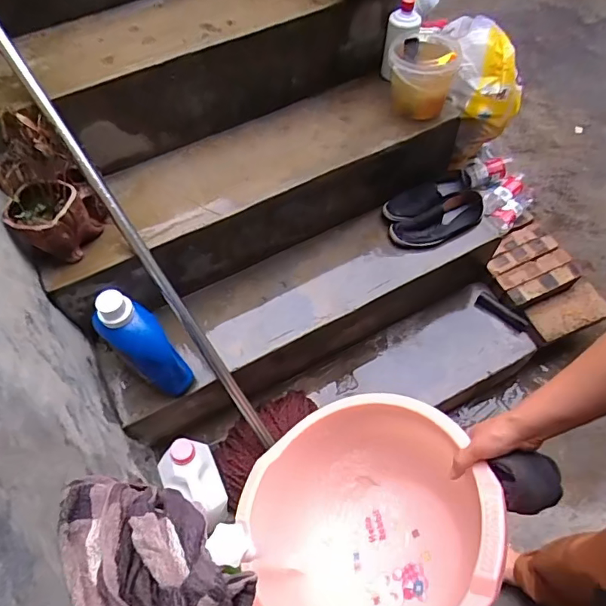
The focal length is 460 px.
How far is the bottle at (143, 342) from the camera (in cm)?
90.9
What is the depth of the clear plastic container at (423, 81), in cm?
113.1
